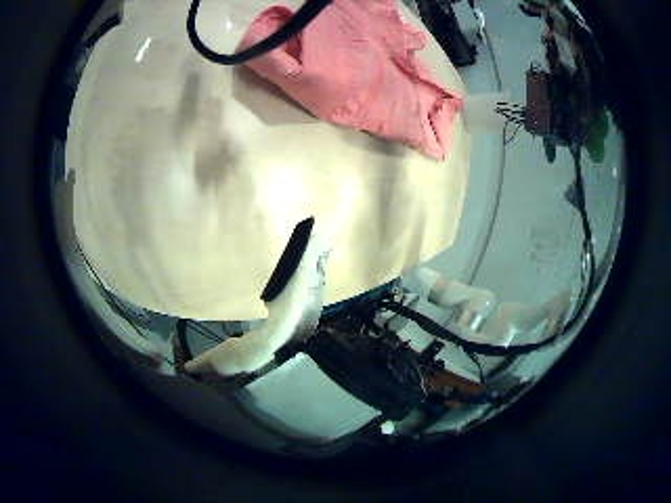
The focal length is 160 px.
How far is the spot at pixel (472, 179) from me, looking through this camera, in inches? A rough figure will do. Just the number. 36
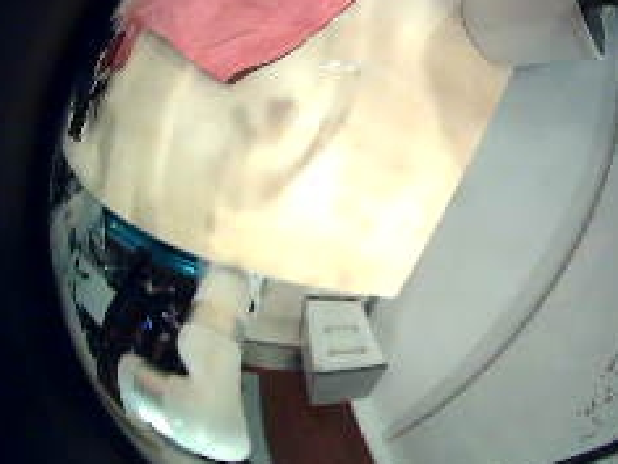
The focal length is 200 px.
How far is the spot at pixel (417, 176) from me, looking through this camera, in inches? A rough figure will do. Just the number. 11
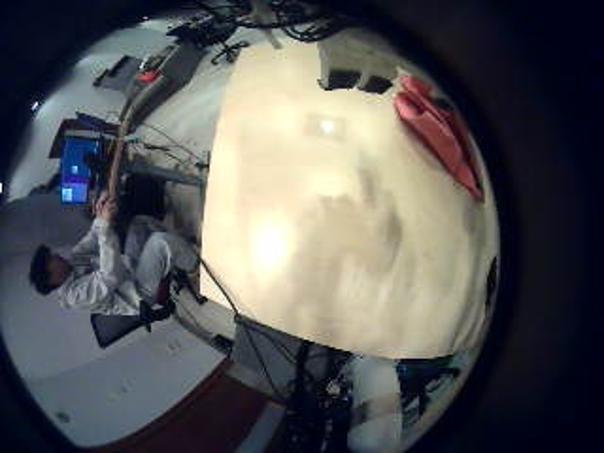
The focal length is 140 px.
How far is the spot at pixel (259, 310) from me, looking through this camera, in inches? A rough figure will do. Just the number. 10
